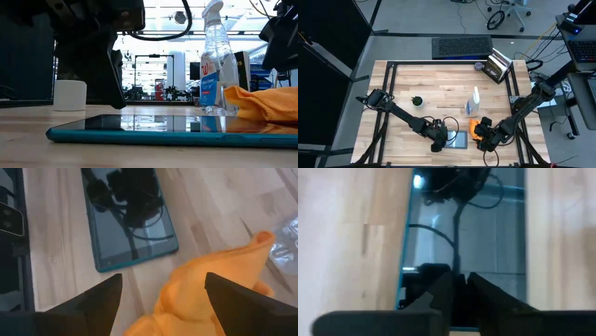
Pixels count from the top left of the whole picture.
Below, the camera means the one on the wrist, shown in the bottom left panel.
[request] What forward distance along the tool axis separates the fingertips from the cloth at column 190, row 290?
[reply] 1.2 cm.
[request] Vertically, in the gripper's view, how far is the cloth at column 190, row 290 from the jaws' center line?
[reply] Down by 1.8 cm.
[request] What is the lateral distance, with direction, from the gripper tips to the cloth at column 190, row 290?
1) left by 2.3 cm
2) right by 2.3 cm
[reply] 2)
